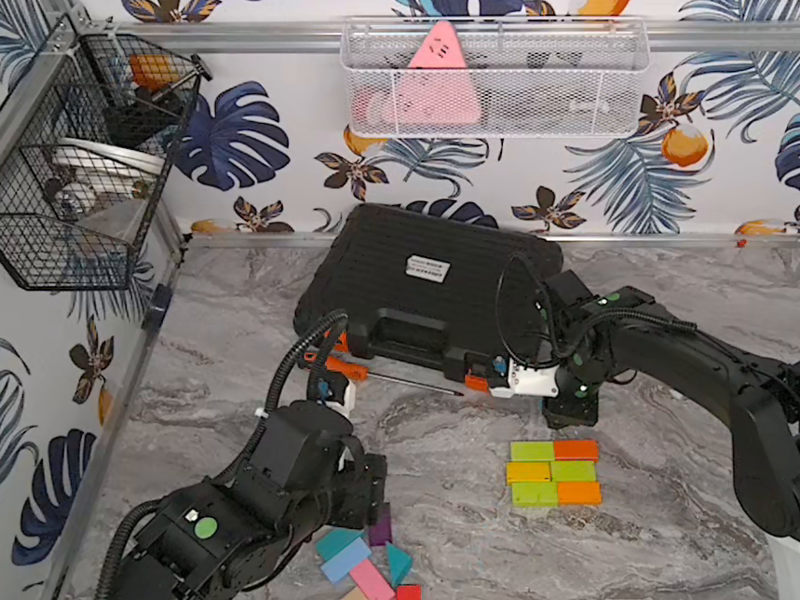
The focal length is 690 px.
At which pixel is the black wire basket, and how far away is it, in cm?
(66, 186), 84.6 cm
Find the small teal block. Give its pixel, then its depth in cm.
(400, 565), 86.1 cm
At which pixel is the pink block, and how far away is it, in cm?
(372, 582), 85.7 cm
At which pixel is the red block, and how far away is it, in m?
(409, 597), 0.861 m
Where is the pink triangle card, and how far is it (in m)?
(437, 80), 0.940 m
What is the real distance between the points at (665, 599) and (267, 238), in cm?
90.4
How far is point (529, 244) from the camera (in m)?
1.134
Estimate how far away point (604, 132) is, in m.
0.938
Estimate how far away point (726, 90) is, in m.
1.045
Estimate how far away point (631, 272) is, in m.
1.199
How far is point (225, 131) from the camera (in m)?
1.110
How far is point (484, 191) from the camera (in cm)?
119.9
